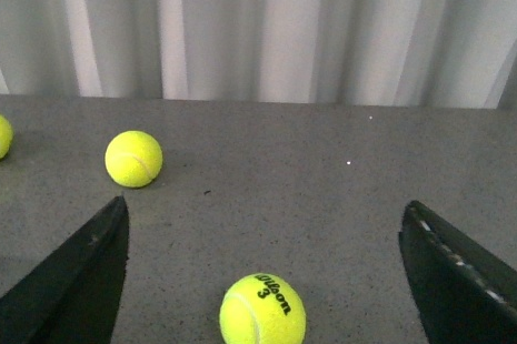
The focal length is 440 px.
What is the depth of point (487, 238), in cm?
47.8
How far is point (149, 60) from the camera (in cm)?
72.8
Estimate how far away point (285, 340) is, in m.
0.316
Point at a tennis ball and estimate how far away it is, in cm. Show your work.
Position in the image: (261, 316)
Edges: (220, 320), (305, 320)
Apparent span = 305 - 220 = 85 px
Physical span ≈ 6.4 cm
Distance from the camera = focal length · physical span / apparent span = 440 · 6.4 / 85 = 33.1 cm
